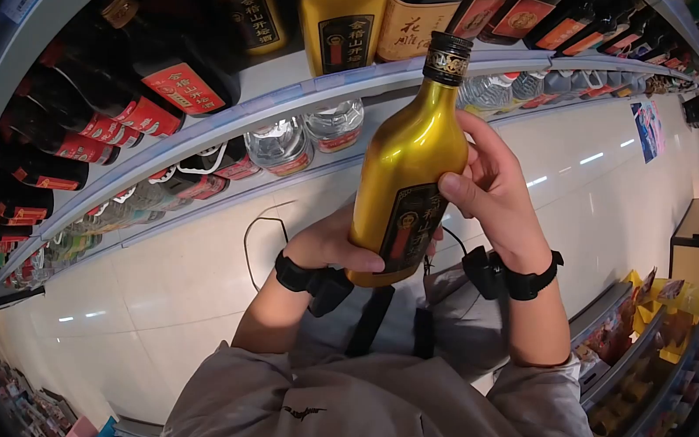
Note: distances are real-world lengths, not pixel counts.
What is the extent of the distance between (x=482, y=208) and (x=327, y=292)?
0.660 ft

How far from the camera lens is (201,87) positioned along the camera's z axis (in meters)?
0.243

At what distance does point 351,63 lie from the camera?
0.931 ft

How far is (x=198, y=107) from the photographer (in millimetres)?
283

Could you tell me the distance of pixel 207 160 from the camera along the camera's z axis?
0.456 m

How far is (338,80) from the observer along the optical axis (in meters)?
0.310

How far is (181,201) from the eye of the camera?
58.8 cm

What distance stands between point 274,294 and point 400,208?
8.63 inches

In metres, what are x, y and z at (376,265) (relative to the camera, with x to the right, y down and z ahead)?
(0.023, 0.040, 0.227)

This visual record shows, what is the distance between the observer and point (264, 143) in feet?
1.994

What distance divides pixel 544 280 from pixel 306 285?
27.3cm

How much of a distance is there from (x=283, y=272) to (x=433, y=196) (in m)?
0.200

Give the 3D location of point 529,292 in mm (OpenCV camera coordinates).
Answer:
(185, 79, 227)

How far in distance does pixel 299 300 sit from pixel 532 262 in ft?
0.934

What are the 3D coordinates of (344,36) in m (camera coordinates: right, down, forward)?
(-0.007, -0.182, 0.226)

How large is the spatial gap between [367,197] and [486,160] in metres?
0.108

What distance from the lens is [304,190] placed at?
80.9cm

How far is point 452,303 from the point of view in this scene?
1.349ft
